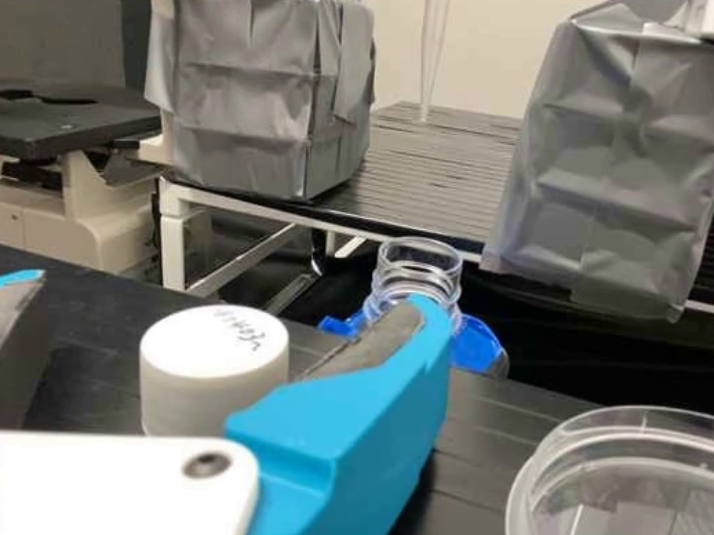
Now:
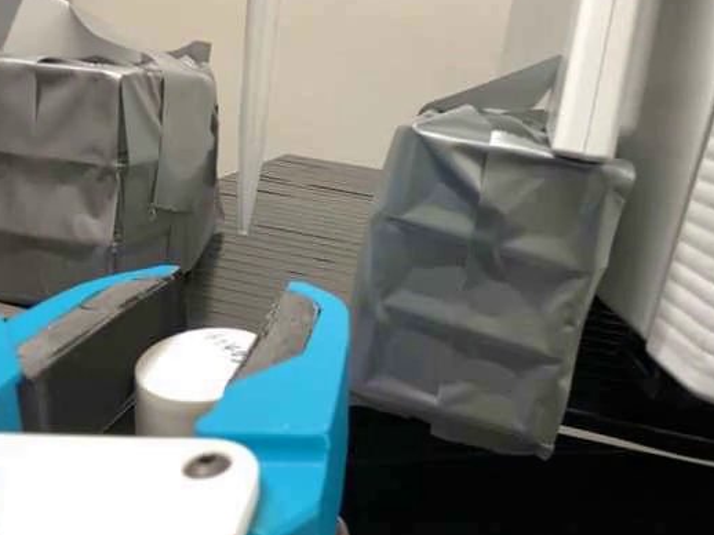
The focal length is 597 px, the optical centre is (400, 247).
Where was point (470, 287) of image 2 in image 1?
[616, 164]
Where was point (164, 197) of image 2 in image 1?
[340, 108]
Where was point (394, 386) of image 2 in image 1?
[542, 254]
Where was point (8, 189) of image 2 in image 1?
[226, 97]
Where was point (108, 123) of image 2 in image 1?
[307, 38]
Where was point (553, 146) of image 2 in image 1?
[701, 31]
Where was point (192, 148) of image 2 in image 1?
[359, 68]
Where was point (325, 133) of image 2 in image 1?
[441, 79]
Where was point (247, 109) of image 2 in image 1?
[429, 15]
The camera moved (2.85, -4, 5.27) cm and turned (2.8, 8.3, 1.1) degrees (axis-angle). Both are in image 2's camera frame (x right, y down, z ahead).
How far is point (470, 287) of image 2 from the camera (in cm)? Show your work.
Match in image 1: (616, 164)
Lens distortion: small
With the camera's turn undone = (616, 164) rotated by (-2.8, -8.3, -1.1) degrees = (520, 193)
Parallax in y = 193 - 287 = -94 px
Pixels from centre = 193 - 247 = -54 px
Depth = (focal length · move down - pixels from centre · move ahead) / parallax = (597 · (-4) - (-54) · 5.27) / (-94) = (-2388 - (-284.58)) / (-94) = -2103.42 / (-94) = 22.4 cm
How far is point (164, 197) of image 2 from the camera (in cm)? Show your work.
Match in image 1: (340, 108)
Lens distortion: small
With the camera's turn undone = (340, 108) rotated by (-2.8, -8.3, -1.1) degrees = (249, 137)
Parallax in x = 249 - 164 = 85 px
Pixels from centre = 249 - 400 = -151 px
Depth = (focal length · move right - pixels from centre · move ahead) / parallax = (597 · 2.85 - (-151) · 5.27) / 85 = (1701.45 - (-795.77)) / 85 = 2497.22 / 85 = 29.4 cm
